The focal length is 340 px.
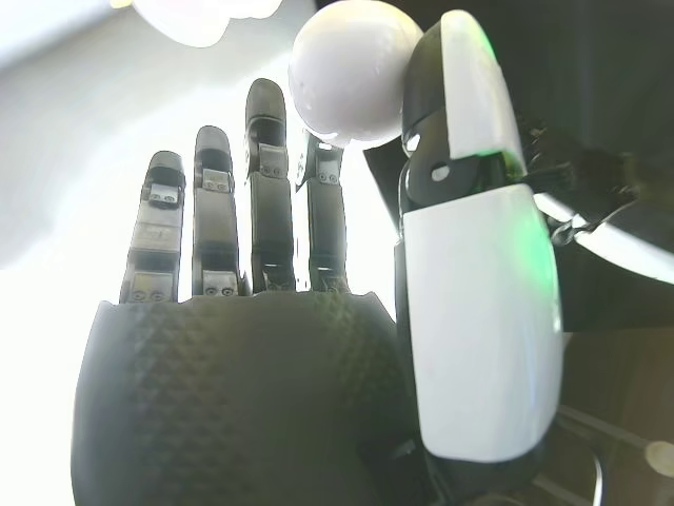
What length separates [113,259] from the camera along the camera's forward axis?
316 mm

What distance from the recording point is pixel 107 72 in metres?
0.29

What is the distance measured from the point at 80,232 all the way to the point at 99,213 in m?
0.02

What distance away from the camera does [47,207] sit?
0.938ft

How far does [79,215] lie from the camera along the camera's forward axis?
11.69 inches

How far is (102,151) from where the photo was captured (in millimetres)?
296

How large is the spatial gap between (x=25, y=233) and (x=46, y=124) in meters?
0.10

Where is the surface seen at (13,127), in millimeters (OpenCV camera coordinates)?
(-276, -114, 266)

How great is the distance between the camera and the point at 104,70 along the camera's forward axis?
0.945ft

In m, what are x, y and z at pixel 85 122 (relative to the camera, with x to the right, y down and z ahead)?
(-0.228, -0.125, 0.288)

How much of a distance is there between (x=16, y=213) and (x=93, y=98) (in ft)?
0.40

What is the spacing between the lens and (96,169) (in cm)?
29.6

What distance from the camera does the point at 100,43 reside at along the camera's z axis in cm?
28.5

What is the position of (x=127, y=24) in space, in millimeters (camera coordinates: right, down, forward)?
(-194, -218, 292)

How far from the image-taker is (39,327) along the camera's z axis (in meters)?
0.30

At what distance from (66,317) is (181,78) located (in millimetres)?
255

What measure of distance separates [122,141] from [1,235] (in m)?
0.13
